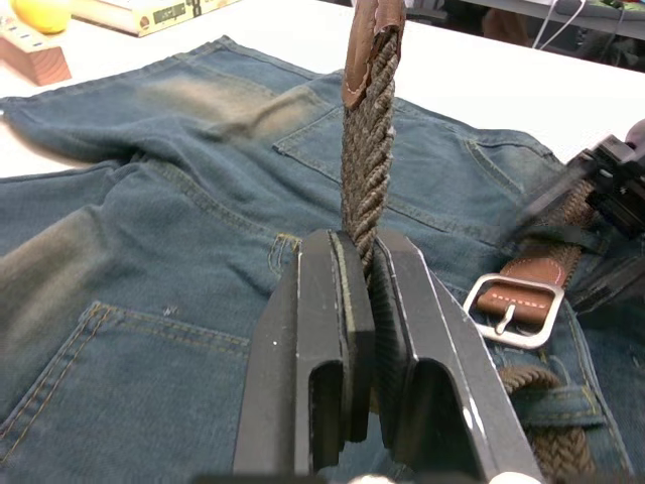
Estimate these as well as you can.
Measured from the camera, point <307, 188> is 28.6 centimeters away.
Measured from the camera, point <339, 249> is 7.8 centimeters away.
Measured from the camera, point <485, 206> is 28.8 centimeters away.
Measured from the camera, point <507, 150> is 34.0 centimeters away.
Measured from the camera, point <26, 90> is 37.6 centimeters away.
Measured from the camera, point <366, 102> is 8.4 centimeters away.
